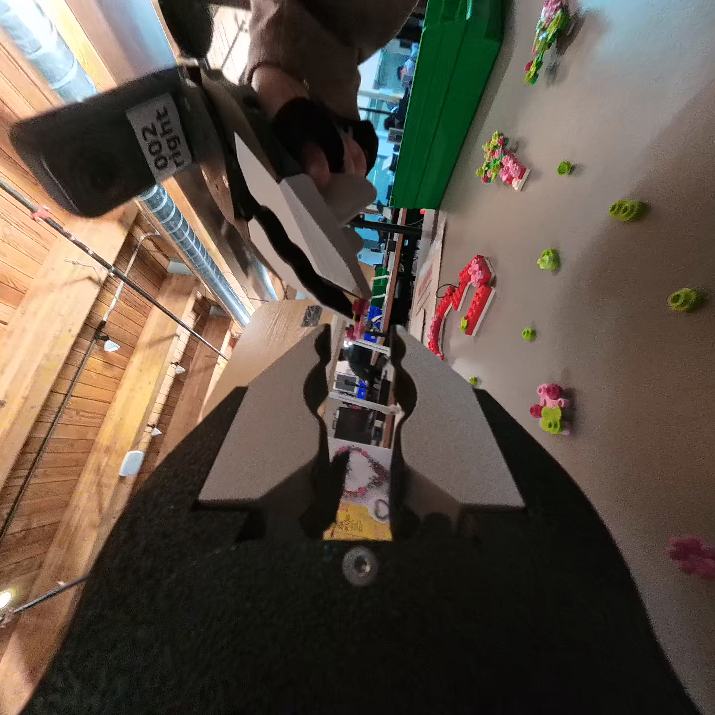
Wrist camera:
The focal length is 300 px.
What's the as-the-crow-flies distance from the spot at (440, 462) to the spot at (696, 453), in cm? Digits only.

8.6

How far from the camera would you say the spot at (440, 462) is, in cm? Digits only.

7.1

what is distance of the spot at (255, 161) to the camera
Use cm. Digits only.

14.4

Is the spot at (305, 0) less than 30 centimetres out from the lens? (yes/no)

yes

